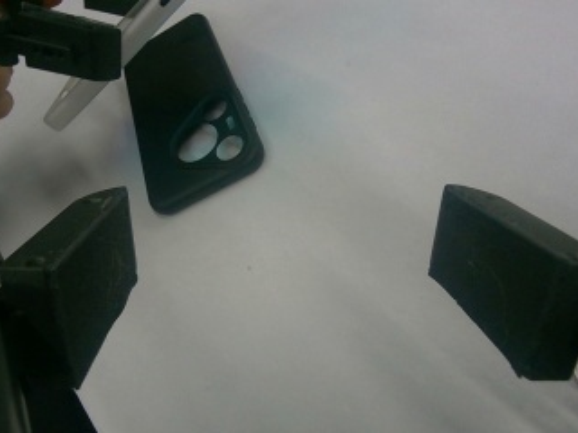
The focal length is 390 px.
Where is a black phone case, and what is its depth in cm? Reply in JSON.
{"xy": [185, 98], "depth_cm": 26.5}
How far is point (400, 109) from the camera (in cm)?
21.2
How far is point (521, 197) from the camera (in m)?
0.169
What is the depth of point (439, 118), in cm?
20.1
